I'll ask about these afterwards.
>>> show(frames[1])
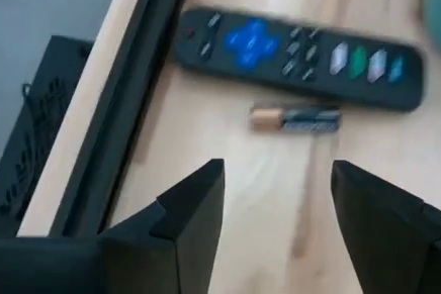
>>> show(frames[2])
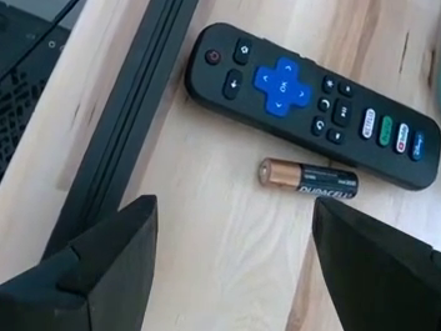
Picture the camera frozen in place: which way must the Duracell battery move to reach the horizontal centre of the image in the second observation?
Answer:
left
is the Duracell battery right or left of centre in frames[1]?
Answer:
right
